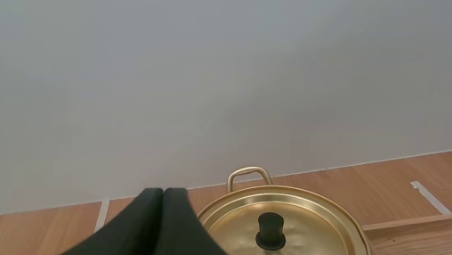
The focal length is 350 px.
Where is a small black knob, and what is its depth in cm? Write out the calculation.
Pixel: (270, 239)
Edge pixels: (270, 212), (270, 250)
Apparent size = 250 − 212 = 38 px
True size ≈ 3.3 cm
Distance = focal length × true size ÷ apparent size = 350 × 3.3 ÷ 38 = 30.4 cm
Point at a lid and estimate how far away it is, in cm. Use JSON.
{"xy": [291, 236], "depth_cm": 32.0}
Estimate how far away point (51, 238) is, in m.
0.471
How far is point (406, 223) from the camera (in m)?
0.383
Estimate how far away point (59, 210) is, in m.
0.526
